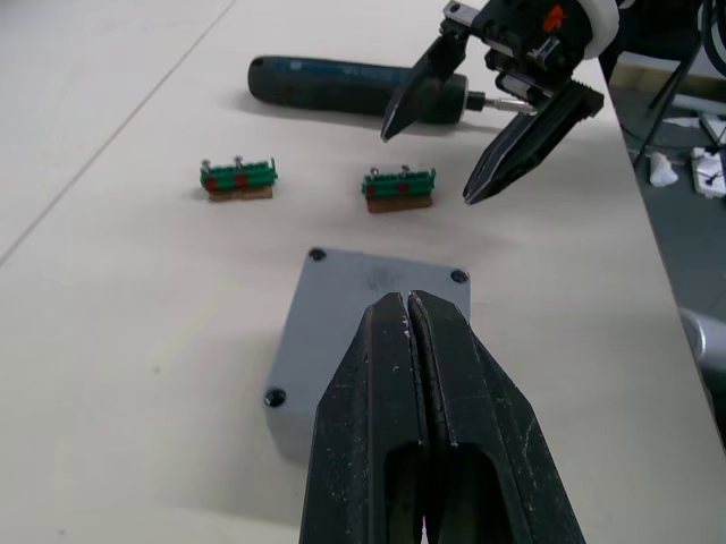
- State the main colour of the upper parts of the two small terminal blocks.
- Green
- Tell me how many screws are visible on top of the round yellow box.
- The box is gray and rectangular, with three visible.
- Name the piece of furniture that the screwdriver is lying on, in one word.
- Table
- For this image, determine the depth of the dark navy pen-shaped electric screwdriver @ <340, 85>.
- Depth: 341mm.
